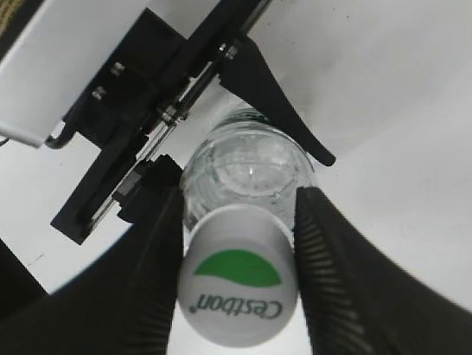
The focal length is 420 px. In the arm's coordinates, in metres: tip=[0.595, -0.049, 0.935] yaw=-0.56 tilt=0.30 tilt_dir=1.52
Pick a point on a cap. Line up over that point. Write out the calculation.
Cap: at (236, 290)
Going straight down, the gripper lands at: (240, 220)
Gap right in the image: about 0.001 m
Gap up in the image: about -0.013 m
Image right, in the arm's axes = (cos(yaw), sin(yaw)) = (cos(-0.56), sin(-0.56)) = (0.847, -0.531)
Image up, in the arm's axes = (-sin(yaw), cos(yaw)) = (0.531, 0.847)
Move = gap right * image right + gap up * image up = 0.001 * (0.847, -0.531) + (-0.013) * (0.531, 0.847) = (-0.006, -0.012) m
New position = tip + move = (0.595, -0.049) + (-0.006, -0.012) = (0.589, -0.061) m
Length of the move = sqrt((-0.006)^2 + (-0.012)^2) = 0.013 m
Lined up before the move (within 0.02 m)? 0.013 < 0.02, so yes
